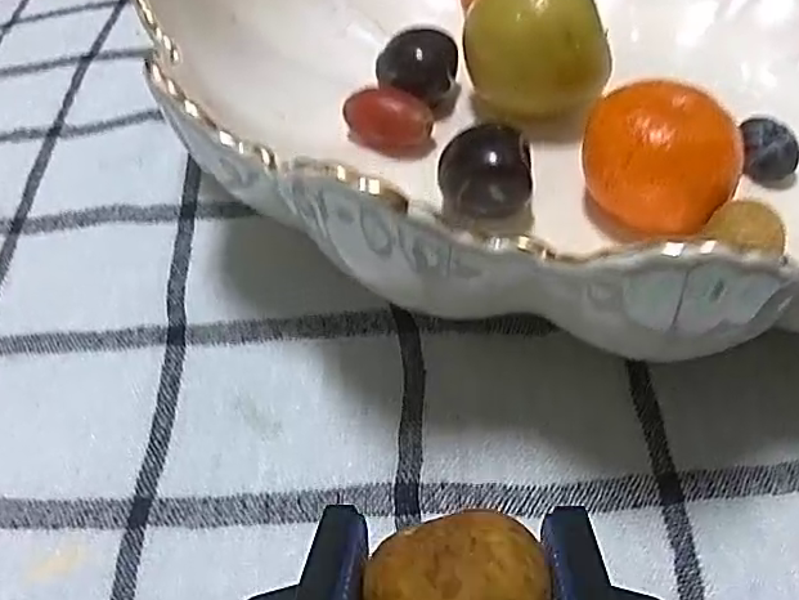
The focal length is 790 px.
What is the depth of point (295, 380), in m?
0.193
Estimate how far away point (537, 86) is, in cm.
22.8
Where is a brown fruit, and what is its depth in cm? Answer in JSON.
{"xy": [458, 589], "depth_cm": 10.1}
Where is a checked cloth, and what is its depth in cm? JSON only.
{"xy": [0, 403], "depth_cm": 18.6}
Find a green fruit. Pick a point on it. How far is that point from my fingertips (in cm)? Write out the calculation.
Where the fingertips would meet: at (450, 534), depth ≈ 13.1 cm
Green fruit: at (537, 54), depth ≈ 22.2 cm
Ahead = object depth - fingertip depth = 22.2 - 13.1 = 9.1 cm
Right of the fingertips ≈ 2.5 cm
Down from the fingertips ≈ -11.5 cm
Distance = √(ahead² + right² + down²) = √(9.1² + 2.5² + (-11.5)²) = 14.9 cm
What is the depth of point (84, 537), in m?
0.162
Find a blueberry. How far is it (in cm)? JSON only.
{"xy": [766, 140], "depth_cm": 22.4}
